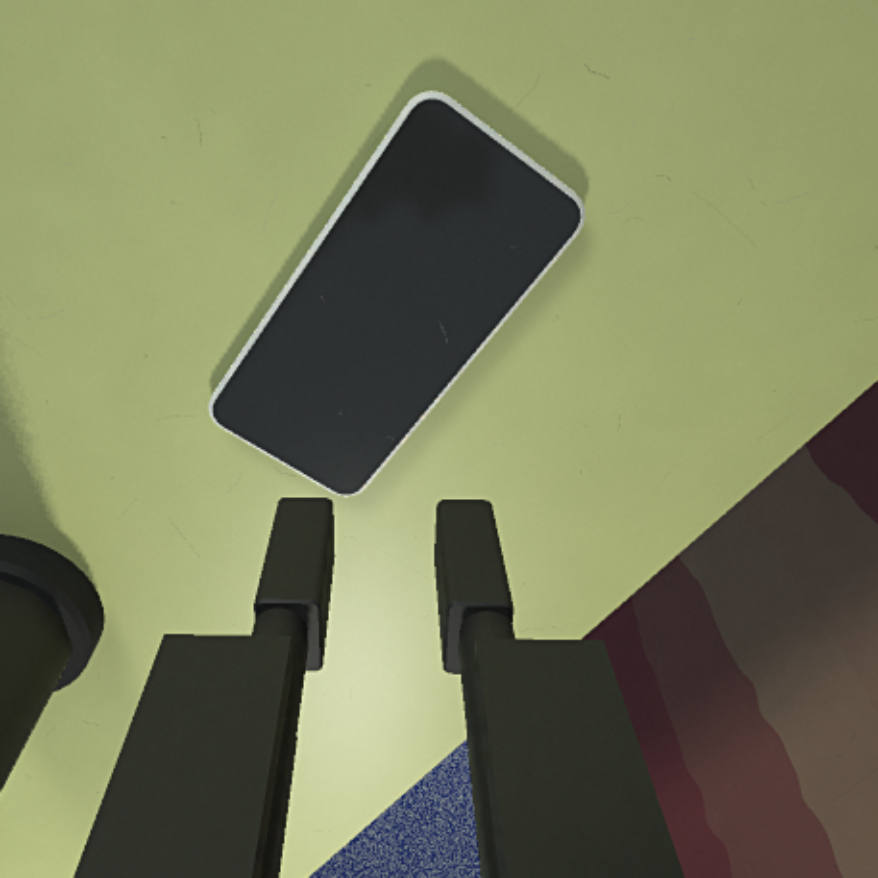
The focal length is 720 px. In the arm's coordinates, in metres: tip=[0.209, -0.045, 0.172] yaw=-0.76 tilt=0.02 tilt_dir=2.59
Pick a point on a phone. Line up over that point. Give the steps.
Phone: at (396, 294)
Going straight down, the gripper lands at: (396, 293)
Offset right in the image ≈ 0.000 m
Offset up in the image ≈ 0.000 m
Image right, in the arm's axes = (cos(yaw), sin(yaw)) = (cos(-0.76), sin(-0.76)) = (0.725, -0.689)
Image up, in the arm's axes = (-sin(yaw), cos(yaw)) = (0.689, 0.725)
Move = offset right × image right + offset up × image up = 0.000 × (0.725, -0.689) + 0.000 × (0.689, 0.725) = (0.000, 0.000) m
New position = tip + move = (0.209, -0.045) + (0.000, 0.000) = (0.209, -0.045) m
Length of the move = √(0.000² + 0.000²) = 0.000 m
Lined up before moving (within 0.02 m)? 0.000 < 0.02, so yes
